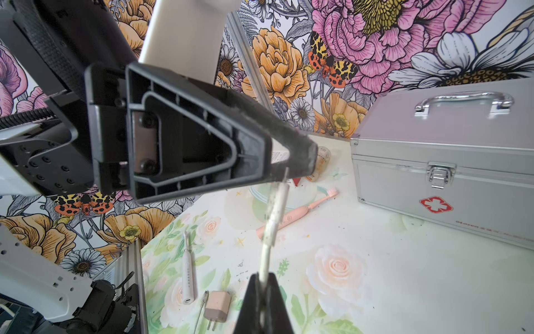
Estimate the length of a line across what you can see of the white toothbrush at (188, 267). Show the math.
Real size ≈ 19.5 cm
Edges: (188, 235), (188, 304)
Apparent size = 304 - 235 = 69 px
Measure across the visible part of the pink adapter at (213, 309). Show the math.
Real size ≈ 4.5 cm
Edges: (205, 308), (227, 312)
Apparent size = √((227 - 205)² + (312 - 308)²) = 22 px
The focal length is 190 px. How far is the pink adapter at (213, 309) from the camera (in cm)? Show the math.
Depth = focal length × real size / apparent size = 190 × 4.5 / 22 = 38.9 cm
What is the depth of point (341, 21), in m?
0.43
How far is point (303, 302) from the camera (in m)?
0.34
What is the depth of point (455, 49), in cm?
32.2
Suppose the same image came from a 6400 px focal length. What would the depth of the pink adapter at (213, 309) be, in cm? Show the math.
Depth = focal length × real size / apparent size = 6400 × 4.5 / 22 = 1309.1 cm
